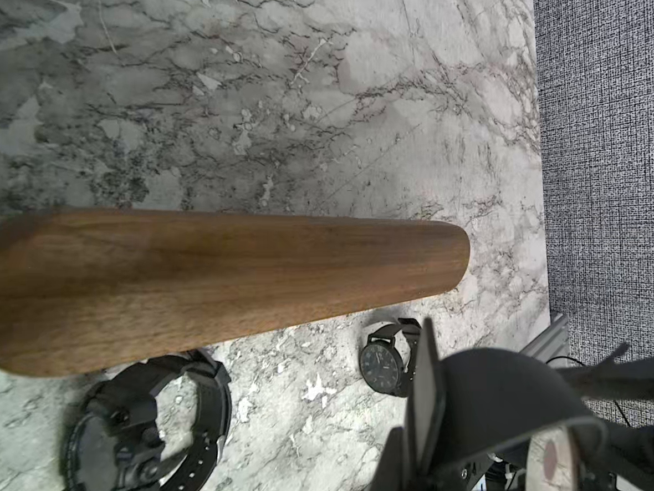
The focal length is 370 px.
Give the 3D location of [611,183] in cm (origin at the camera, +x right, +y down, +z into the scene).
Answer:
(47.4, -9.7, 53.1)

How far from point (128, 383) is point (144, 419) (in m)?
0.020

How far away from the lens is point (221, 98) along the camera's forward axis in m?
0.241

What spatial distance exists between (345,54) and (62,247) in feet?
0.783

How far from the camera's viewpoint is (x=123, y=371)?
0.203 meters

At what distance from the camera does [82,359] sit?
0.449ft

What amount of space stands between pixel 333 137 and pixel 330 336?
0.471 feet

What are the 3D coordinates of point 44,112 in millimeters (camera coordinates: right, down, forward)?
(-121, -56, 196)

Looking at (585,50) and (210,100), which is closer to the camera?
(210,100)

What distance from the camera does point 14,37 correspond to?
0.622 ft

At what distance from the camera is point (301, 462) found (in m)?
0.280

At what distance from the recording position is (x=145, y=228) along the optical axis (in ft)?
0.454

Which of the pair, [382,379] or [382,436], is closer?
[382,379]

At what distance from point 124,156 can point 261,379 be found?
0.476ft

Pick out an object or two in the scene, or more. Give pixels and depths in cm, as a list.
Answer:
- slim watch (387, 363): 29.1 cm
- chunky black watch (141, 447): 17.4 cm

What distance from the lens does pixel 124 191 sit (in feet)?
0.700

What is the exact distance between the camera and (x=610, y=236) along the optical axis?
54.5cm

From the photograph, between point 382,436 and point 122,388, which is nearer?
point 122,388
